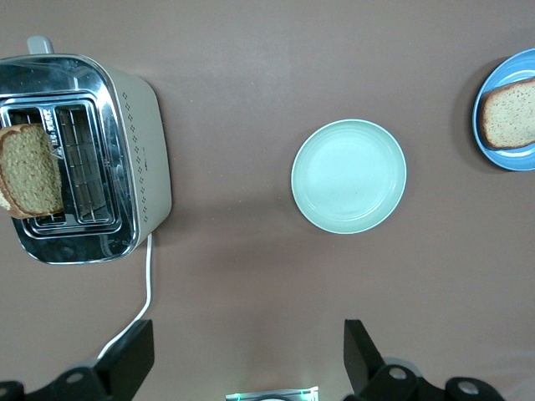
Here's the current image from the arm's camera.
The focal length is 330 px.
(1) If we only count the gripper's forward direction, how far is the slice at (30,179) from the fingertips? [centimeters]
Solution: 21 cm
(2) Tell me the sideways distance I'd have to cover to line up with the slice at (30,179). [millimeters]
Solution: 263 mm to the left
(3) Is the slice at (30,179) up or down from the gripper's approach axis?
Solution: up
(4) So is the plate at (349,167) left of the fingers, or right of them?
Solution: right
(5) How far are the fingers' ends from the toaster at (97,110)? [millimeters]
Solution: 321 mm
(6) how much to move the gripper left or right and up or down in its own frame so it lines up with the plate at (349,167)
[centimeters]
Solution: 15 cm to the right; 9 cm up
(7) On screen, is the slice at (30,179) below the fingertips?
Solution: no
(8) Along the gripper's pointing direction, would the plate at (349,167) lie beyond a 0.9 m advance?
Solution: no
